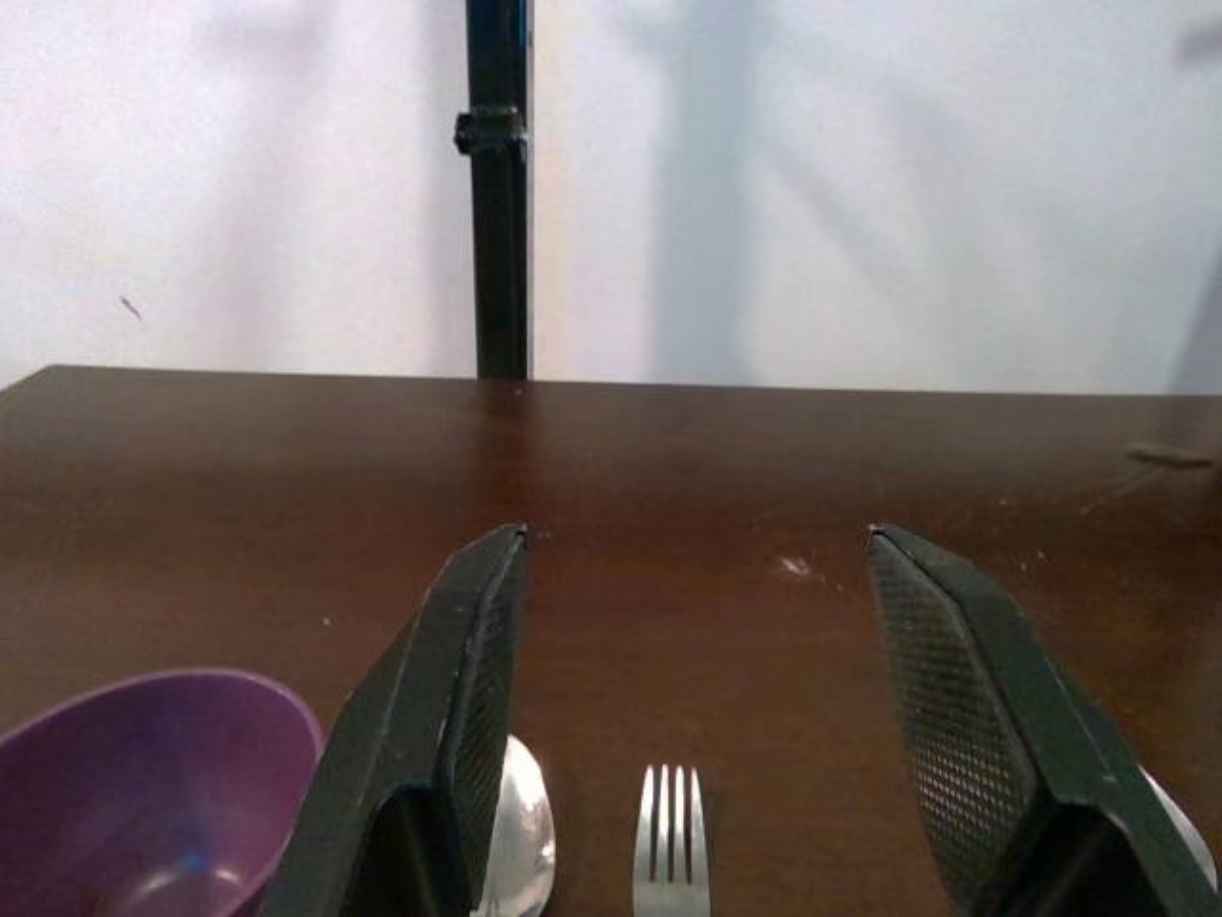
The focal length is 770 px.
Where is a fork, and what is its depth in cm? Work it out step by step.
Location: (671, 843)
Opposite edges: (636, 840), (707, 840)
Size in pixels = 707 - 636 = 71 px
Actual size ≈ 2.3 cm
Distance = focal length * actual size / size in pixels = 770 * 2.3 / 71 = 24.9 cm
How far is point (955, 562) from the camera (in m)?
0.094
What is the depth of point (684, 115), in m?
0.796
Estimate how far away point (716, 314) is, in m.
0.879
